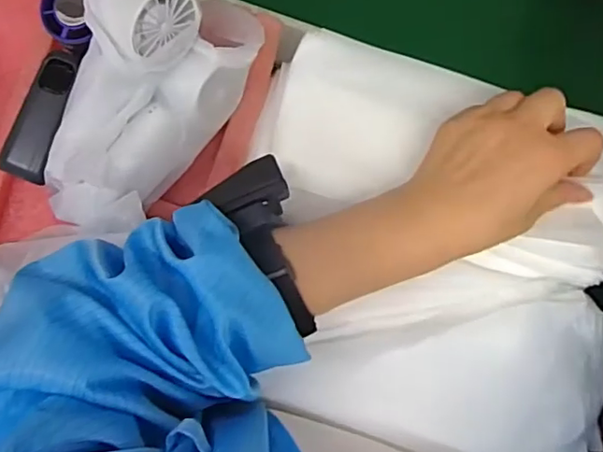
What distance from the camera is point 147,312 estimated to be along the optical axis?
28.4 centimetres

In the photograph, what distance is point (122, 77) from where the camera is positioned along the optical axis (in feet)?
1.126

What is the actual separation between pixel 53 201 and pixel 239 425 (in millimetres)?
185

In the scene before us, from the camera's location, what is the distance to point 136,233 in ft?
1.101

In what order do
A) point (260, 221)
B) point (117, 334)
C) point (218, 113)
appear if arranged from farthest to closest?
point (218, 113), point (260, 221), point (117, 334)

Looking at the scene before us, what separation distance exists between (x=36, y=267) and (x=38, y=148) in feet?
0.322

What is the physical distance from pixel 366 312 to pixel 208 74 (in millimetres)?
191

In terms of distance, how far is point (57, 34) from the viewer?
1.183 feet

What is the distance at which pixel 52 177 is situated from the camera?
0.365m

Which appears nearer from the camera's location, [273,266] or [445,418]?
[273,266]

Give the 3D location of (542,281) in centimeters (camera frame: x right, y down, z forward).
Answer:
(16.0, 3.5, 40.1)

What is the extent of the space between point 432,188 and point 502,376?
0.134 m

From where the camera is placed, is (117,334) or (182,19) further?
(182,19)

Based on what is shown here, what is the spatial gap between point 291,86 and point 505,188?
0.509ft

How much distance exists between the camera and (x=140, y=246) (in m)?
0.330

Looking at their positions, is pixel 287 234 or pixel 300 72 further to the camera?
pixel 300 72

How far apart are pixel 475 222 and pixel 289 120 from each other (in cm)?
13.9

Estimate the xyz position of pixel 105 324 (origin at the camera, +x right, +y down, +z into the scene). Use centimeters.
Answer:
(-10.8, 5.4, 30.1)

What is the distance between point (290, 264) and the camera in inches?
13.00

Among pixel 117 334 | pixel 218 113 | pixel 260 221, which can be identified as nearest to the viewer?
pixel 117 334

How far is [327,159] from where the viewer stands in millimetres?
382

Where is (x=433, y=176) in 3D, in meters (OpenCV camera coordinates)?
(0.079, -0.032, 0.347)

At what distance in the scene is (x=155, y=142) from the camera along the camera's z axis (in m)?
0.368
